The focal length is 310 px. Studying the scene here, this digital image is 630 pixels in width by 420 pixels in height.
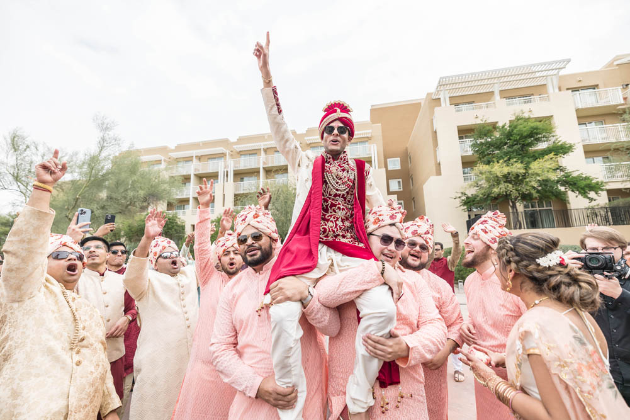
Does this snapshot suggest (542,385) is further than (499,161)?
No

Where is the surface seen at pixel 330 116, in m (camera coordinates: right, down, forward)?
(0.14, -0.85, 2.82)

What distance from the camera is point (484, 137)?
2130 centimetres

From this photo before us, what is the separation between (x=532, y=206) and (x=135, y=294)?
84.5ft

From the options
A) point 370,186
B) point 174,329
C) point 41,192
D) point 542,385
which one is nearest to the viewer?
point 542,385

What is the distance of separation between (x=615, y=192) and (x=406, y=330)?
29638mm

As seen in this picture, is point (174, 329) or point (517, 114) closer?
point (174, 329)

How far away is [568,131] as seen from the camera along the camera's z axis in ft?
71.4

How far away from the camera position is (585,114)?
24.4 metres

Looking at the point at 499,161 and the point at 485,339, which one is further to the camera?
the point at 499,161

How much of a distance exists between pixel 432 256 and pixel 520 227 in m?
18.4

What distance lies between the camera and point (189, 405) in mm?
2832

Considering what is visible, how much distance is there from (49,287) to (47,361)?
53 centimetres

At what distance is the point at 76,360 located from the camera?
2186mm

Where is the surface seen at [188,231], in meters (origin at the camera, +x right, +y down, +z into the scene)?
(-12.97, 2.19, 31.53)

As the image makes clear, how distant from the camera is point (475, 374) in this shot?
6.97 feet

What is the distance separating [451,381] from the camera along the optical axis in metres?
5.32

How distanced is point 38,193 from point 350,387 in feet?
7.98

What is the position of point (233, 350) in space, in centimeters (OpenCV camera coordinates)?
(-66, 115, 251)

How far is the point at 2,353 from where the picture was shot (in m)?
2.00

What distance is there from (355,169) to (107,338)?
361 centimetres

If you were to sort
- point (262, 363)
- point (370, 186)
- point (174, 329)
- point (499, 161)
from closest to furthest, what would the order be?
point (262, 363) → point (370, 186) → point (174, 329) → point (499, 161)

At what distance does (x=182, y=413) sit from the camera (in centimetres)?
286
